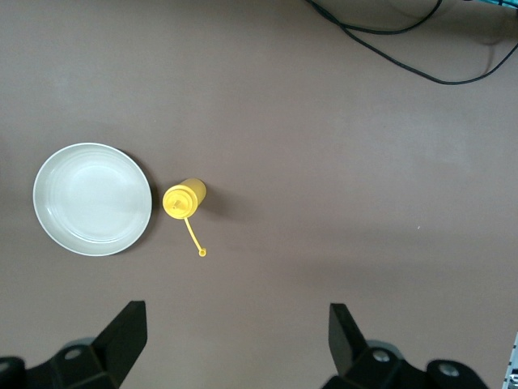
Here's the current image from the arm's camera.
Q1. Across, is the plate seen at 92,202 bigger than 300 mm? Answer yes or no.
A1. No.

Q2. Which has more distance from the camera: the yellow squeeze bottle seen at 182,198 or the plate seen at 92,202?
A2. The plate.

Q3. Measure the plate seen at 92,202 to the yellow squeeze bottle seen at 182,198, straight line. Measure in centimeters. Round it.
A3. Approx. 24 cm.

